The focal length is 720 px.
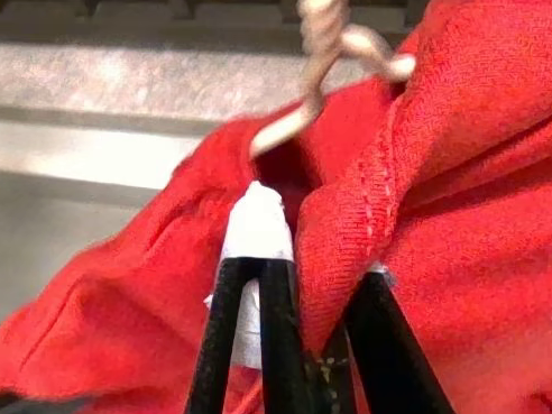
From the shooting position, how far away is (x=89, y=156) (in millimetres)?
1012

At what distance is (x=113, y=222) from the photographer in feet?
3.65

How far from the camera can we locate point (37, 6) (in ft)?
2.89

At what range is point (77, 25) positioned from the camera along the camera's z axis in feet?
2.84

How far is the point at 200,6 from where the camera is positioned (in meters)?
0.82

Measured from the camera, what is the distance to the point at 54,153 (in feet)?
3.39

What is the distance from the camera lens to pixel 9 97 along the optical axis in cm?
90.1

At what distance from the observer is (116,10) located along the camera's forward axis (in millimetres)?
854

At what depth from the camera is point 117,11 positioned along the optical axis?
85.3 cm
